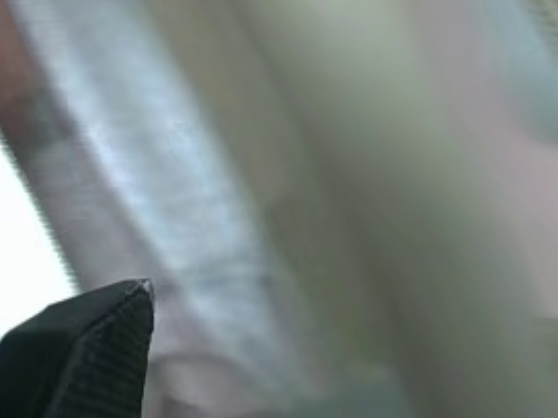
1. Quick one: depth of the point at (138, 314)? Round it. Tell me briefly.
Maybe 9 centimeters.
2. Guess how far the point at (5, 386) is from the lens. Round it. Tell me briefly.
Approximately 7 centimeters.
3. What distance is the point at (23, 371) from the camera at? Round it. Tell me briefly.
Around 7 centimeters.
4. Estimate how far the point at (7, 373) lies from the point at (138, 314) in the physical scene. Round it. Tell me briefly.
Roughly 2 centimeters.
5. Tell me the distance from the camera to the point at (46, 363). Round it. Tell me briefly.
Estimated at 7 centimeters.
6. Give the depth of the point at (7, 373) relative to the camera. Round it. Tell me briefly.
7 centimeters.
